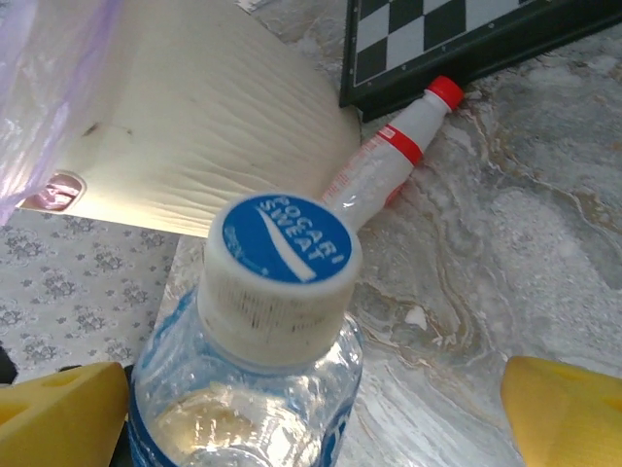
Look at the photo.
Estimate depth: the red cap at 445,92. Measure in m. 0.329
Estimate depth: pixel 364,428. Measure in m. 0.344
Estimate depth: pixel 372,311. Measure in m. 0.366
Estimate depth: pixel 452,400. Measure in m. 0.293
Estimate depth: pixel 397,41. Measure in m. 0.364
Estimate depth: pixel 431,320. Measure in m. 0.320
